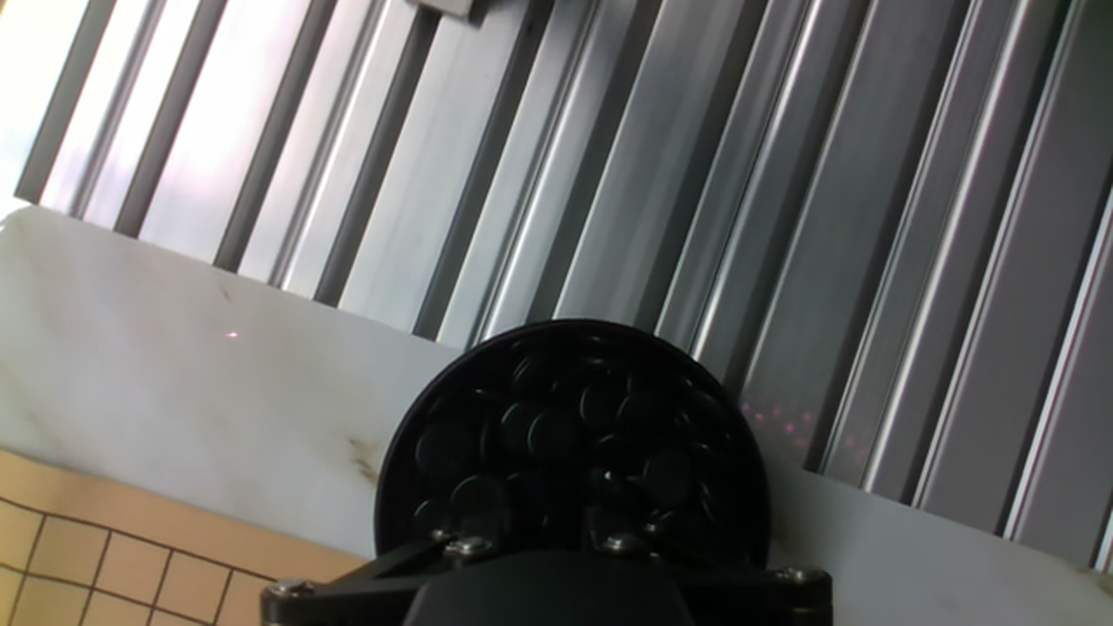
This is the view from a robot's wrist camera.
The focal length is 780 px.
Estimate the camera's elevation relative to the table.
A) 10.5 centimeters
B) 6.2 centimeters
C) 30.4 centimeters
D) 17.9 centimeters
C) 30.4 centimeters
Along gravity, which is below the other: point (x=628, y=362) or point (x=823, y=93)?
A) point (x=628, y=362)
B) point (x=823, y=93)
B) point (x=823, y=93)
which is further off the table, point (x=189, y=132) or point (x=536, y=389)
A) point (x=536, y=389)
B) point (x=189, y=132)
A) point (x=536, y=389)
